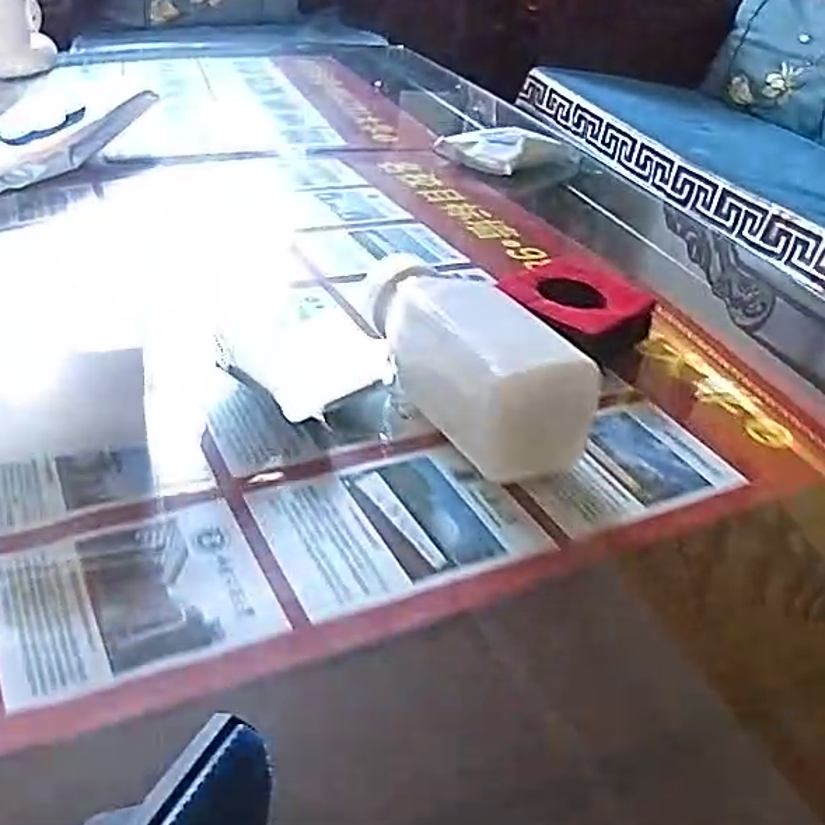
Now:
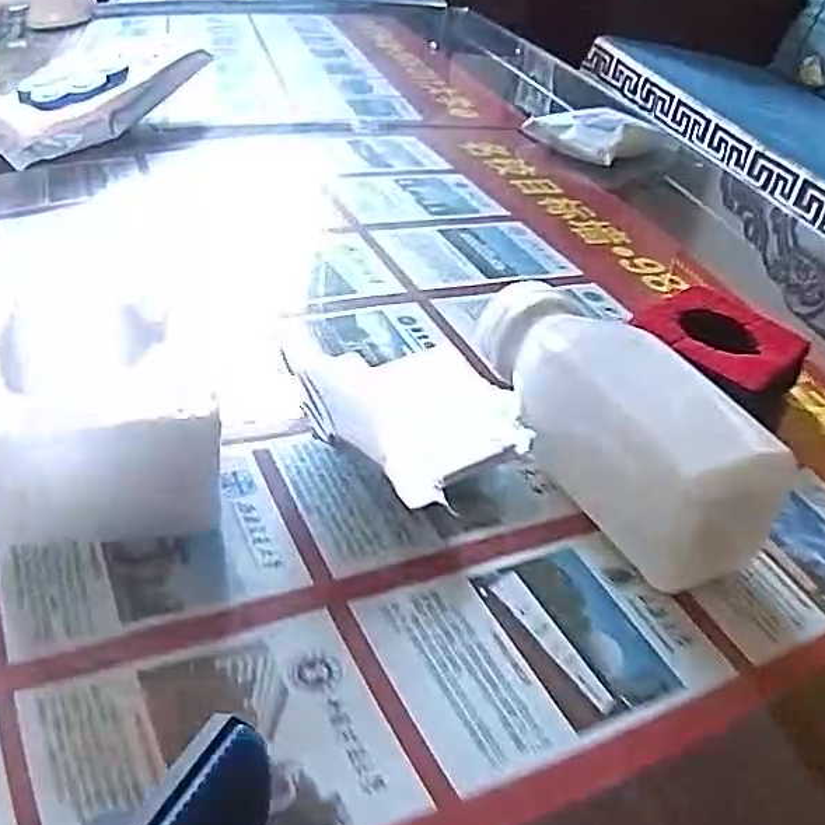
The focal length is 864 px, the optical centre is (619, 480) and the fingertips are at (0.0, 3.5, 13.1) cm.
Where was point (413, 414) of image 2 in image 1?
[304, 360]
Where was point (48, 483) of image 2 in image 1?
[10, 406]
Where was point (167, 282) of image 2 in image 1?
[119, 282]
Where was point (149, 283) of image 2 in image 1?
[103, 283]
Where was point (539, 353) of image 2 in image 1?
[404, 307]
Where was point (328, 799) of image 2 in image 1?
[210, 622]
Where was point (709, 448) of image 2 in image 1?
[516, 359]
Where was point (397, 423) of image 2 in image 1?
[290, 368]
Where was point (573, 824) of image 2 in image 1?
[403, 646]
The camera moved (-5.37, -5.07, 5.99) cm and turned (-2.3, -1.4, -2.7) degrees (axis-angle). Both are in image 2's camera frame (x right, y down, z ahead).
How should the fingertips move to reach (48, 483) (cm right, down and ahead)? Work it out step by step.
Match in image 1: (10, 406)
Lens distortion: too large to triangulate
Depth ~ 21.0 cm
Right of the camera ~ -16.5 cm
Down from the camera ~ 0.1 cm
Offset = (right, down, depth) - fingertips = (-16.5, 0.1, 21.0) - (0.0, 3.5, 13.1) = (-16.5, -3.4, 7.9) cm
Would closing now pinch that exact spot? no
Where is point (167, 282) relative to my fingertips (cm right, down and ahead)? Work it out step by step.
Match in image 1: (119, 282)
Lens distortion: too large to triangulate
Depth ~ 25.8 cm
Right of the camera ~ -15.3 cm
Down from the camera ~ -6.7 cm
Offset = (right, down, depth) - fingertips = (-15.3, -6.7, 25.8) - (0.0, 3.5, 13.1) = (-15.3, -10.2, 12.7) cm
Would closing now pinch that exact spot? no
